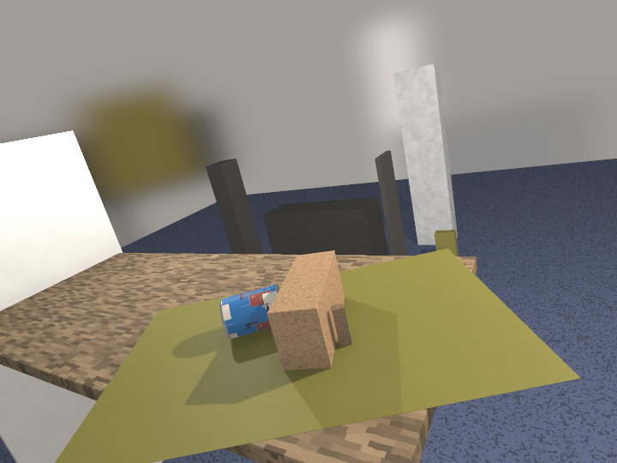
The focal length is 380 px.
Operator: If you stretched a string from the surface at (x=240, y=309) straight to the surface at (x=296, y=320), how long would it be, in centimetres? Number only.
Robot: 16
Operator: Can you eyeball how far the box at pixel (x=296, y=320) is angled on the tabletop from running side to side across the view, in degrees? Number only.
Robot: 79
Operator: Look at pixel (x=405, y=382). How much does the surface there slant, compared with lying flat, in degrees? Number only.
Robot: 0
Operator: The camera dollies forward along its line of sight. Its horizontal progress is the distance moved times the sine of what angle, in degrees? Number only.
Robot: 72
